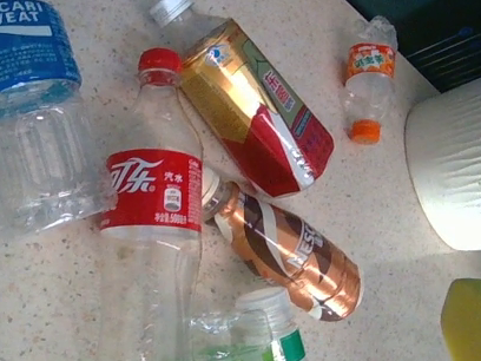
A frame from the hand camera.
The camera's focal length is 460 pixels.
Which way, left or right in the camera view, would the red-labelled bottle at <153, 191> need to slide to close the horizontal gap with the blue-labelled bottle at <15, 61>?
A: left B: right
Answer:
A
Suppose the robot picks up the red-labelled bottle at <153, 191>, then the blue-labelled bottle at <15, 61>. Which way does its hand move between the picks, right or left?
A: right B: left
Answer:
B
